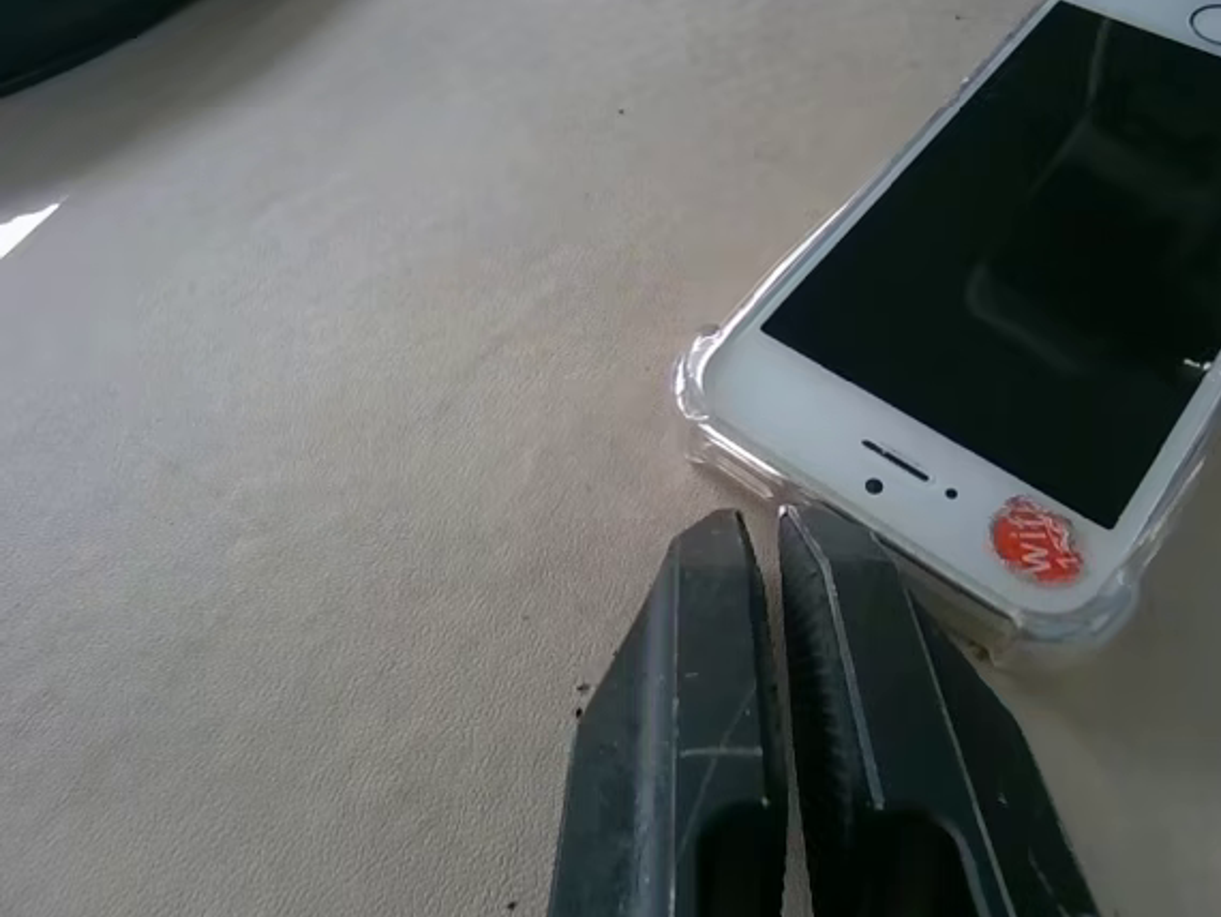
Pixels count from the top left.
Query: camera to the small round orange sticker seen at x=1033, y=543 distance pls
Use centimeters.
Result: 9.4 centimeters
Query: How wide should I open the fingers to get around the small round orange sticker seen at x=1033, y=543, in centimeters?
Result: 1.1 centimeters
